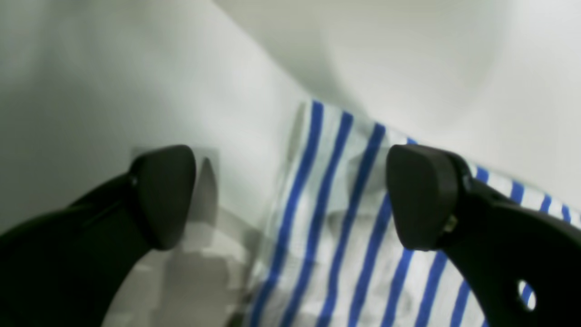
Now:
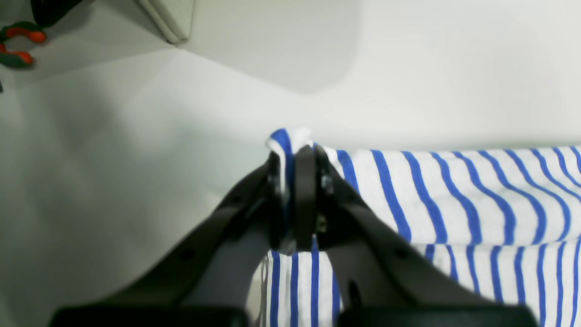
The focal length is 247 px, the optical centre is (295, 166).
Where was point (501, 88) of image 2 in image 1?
out of view
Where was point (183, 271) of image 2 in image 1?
on the gripper
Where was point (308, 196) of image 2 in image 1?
moved
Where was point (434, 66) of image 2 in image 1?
[563, 163]
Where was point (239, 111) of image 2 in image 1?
[227, 133]
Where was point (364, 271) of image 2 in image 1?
on the gripper
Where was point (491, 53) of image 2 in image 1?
out of view
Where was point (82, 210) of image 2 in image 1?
out of view
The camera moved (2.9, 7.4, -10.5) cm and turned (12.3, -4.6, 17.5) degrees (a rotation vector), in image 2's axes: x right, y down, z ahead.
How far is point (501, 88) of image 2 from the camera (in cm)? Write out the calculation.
In image 1: out of view, so can't triangulate
Estimated depth: about 22.5 cm
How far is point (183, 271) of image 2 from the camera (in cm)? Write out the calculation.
In image 1: it moves with the camera, so can't triangulate
Estimated depth: about 5.7 cm
